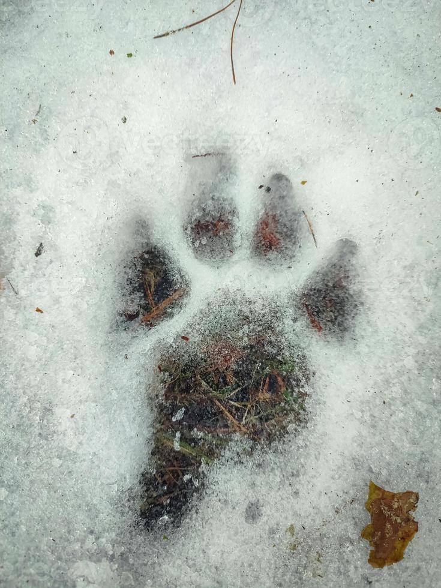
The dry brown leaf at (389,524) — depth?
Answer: 0.143 m.
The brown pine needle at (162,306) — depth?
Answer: 0.147 m.
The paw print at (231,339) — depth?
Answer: 0.147 m.
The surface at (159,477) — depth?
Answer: 0.142 m.
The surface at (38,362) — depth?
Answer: 0.145 m.
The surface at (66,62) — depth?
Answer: 0.142 m.
